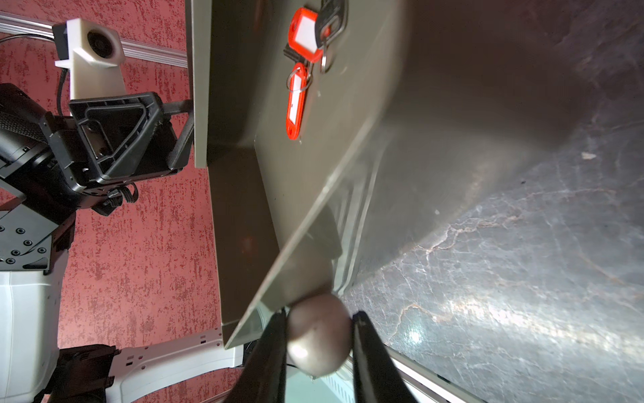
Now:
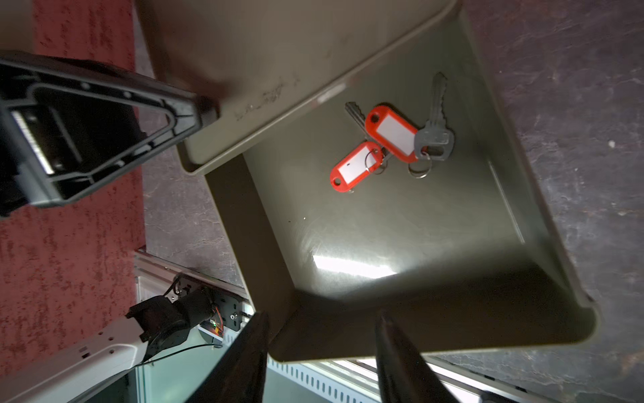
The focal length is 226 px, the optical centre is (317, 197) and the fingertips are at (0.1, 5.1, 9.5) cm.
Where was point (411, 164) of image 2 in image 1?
[322, 62]
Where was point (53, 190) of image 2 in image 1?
[99, 169]
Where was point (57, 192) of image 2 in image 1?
[100, 169]
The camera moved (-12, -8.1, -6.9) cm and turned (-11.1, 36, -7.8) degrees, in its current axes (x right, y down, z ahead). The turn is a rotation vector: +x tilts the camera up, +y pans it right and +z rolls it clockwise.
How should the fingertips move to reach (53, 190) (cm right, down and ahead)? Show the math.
Same point in image 1: (99, 169)
Lens distortion: small
With the camera's turn undone = (99, 169) rotated by (11.1, -36, 7.8) degrees = (-1167, -260)
Shift in x = -1167 − 53 = -1220 px
Pixels from centre = -1167 − 317 = -1484 px
Depth = (focal length × move right − pixels from centre × move ahead) / shift = (226 × (-12) − (-1484) × (-6.9)) / (-1220) = (-2712 − 10239.6) / (-1220) = -12951.6 / (-1220) = 10.6 cm
Right of the camera = (x − centre x) × depth / focal length = (53 − 317) × 10.6 / 226 = -12.4 cm
Down from the camera = (y − centre y) × depth / focal length = (190 − 197) × 10.6 / 226 = -0.3 cm
Offset = (right, down, depth) − fingertips = (-12.4, -0.3, 10.6) − (0.1, 5.1, 9.5) = (-12.5, -5.4, 1.1) cm
Between the fingers? no
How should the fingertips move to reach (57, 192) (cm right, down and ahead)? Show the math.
Same point in image 1: (100, 169)
Lens distortion: small
With the camera's turn undone = (100, 169) rotated by (11.1, -36, 7.8) degrees = (-1144, -254)
Shift in x = -1144 − 57 = -1201 px
Pixels from centre = -1144 − 317 = -1461 px
Depth = (focal length × move right − pixels from centre × move ahead) / shift = (226 × (-12) − (-1461) × (-6.9)) / (-1201) = (-2712 − 10080.9) / (-1201) = -12792.9 / (-1201) = 10.7 cm
Right of the camera = (x − centre x) × depth / focal length = (57 − 317) × 10.7 / 226 = -12.3 cm
Down from the camera = (y − centre y) × depth / focal length = (192 − 197) × 10.7 / 226 = -0.2 cm
Offset = (right, down, depth) − fingertips = (-12.3, -0.2, 10.7) − (0.1, 5.1, 9.5) = (-12.4, -5.3, 1.2) cm
Between the fingers? no
